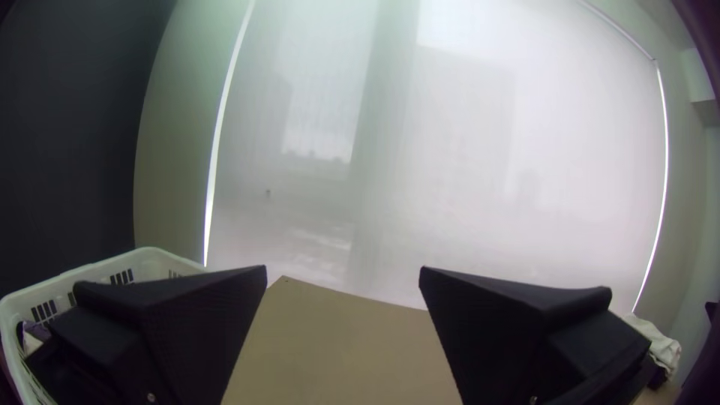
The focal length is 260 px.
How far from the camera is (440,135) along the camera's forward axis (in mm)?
639

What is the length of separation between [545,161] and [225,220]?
3.387 ft

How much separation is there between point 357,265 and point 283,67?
0.642m

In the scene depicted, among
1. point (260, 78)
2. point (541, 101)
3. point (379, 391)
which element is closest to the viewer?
point (379, 391)

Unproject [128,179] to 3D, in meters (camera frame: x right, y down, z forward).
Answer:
(-1.000, -0.131, 0.903)

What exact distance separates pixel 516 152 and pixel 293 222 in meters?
0.682

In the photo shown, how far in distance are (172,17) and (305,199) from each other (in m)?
1.139

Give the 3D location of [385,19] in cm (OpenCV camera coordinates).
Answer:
(13.2, -56.3, 61.9)

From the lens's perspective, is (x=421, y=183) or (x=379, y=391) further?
(x=421, y=183)

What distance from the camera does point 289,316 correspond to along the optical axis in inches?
18.79

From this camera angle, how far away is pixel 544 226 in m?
0.596

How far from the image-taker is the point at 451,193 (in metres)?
0.653

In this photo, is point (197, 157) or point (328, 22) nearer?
point (328, 22)

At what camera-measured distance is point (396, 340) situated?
453 mm

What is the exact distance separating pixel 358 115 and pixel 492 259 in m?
0.557

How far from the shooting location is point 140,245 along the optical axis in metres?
0.964

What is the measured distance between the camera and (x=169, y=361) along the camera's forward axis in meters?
0.044

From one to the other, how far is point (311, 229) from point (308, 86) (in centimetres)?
42.2

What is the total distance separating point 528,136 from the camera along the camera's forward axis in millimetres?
581

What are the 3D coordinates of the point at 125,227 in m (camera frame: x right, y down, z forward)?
(-1.051, 0.098, 0.928)

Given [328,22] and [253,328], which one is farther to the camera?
[328,22]

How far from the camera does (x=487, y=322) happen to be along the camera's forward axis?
60 millimetres

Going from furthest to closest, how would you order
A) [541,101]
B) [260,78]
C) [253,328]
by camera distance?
[260,78] → [541,101] → [253,328]
